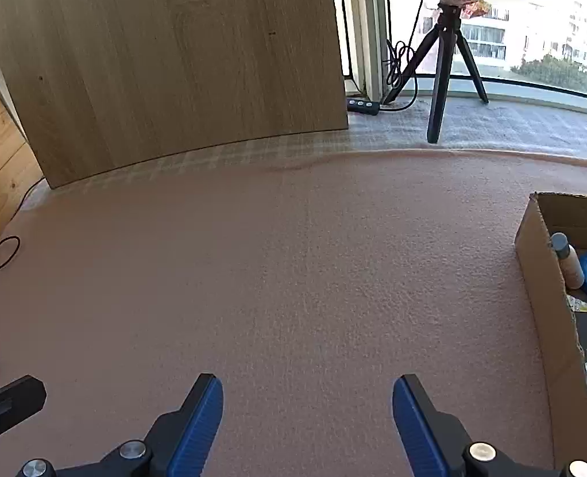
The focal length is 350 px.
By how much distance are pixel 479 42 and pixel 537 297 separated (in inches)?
18.92

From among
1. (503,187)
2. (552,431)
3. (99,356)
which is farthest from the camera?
(503,187)

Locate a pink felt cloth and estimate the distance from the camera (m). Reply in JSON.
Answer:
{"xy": [282, 282], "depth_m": 0.314}

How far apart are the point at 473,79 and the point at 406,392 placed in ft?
1.771

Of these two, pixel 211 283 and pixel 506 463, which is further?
pixel 211 283

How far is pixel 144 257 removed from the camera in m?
0.372

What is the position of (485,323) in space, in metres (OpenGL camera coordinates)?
(0.154, -0.065, -0.249)

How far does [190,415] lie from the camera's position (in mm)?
85

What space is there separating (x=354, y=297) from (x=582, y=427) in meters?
0.205

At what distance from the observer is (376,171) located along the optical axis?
0.401m

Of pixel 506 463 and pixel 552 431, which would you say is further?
pixel 552 431

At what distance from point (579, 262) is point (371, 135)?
1.017ft

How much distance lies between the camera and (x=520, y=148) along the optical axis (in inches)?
16.00

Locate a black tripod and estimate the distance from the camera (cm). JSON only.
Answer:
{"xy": [443, 64], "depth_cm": 39.6}

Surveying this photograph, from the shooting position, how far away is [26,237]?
0.479m

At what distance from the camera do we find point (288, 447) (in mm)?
213

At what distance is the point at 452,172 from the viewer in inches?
15.07

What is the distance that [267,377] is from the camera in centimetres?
25.3

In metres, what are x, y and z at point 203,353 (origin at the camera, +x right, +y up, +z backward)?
(-0.076, -0.094, -0.277)
